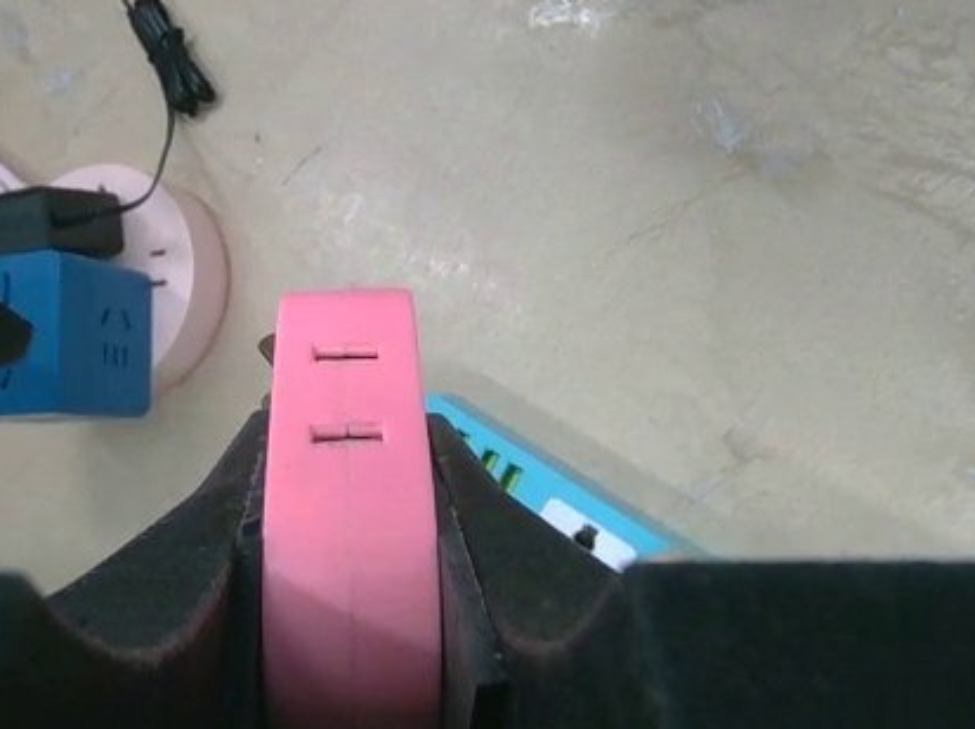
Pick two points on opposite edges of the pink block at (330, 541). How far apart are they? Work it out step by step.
Actual size ~ 1.7 cm
Edge pixels: (263, 541), (435, 541)
Size in pixels = 435 - 263 = 172 px
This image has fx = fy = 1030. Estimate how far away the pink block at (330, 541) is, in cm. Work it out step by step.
Depth = focal length * actual size / size in pixels = 1030 * 1.7 / 172 = 10.2 cm
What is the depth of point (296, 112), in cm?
44.5
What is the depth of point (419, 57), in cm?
42.8
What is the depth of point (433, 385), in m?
0.400
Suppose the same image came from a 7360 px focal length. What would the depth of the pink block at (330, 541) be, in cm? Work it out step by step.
Depth = focal length * actual size / size in pixels = 7360 * 1.7 / 172 = 72.7 cm
